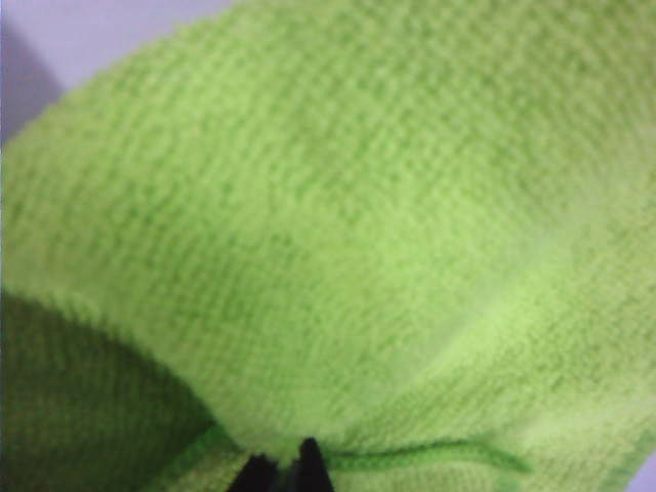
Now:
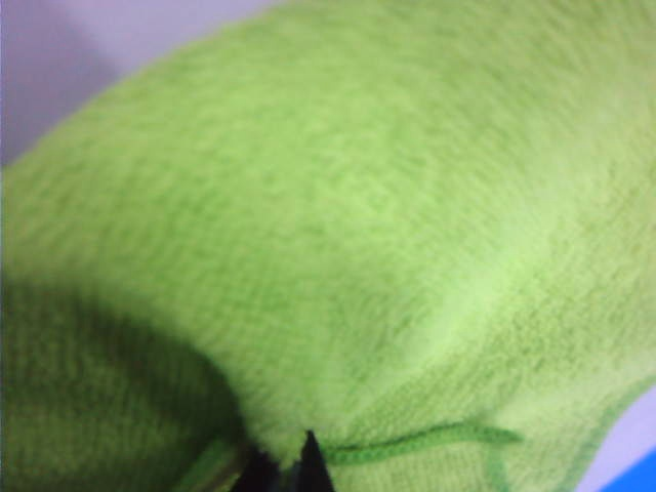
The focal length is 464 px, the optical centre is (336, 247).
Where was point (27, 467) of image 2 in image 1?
moved
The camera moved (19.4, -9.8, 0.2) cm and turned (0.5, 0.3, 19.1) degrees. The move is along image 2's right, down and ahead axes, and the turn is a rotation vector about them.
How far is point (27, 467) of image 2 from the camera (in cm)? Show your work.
In image 1: it moved, so can't triangulate
Depth ≈ 8.2 cm
